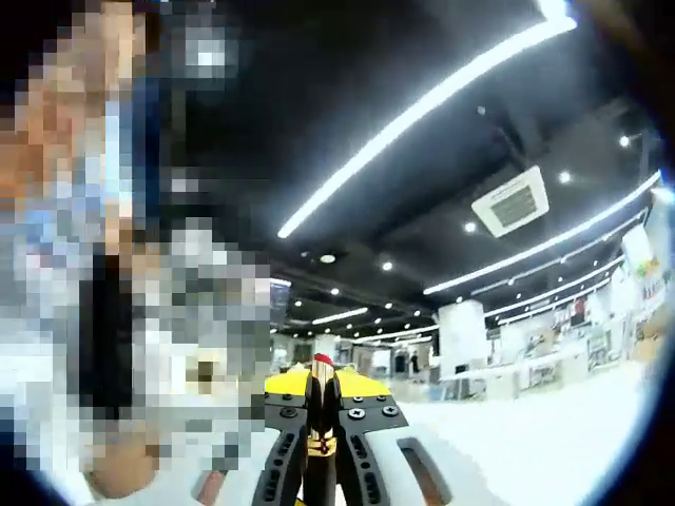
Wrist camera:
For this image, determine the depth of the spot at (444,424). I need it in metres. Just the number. 0.609
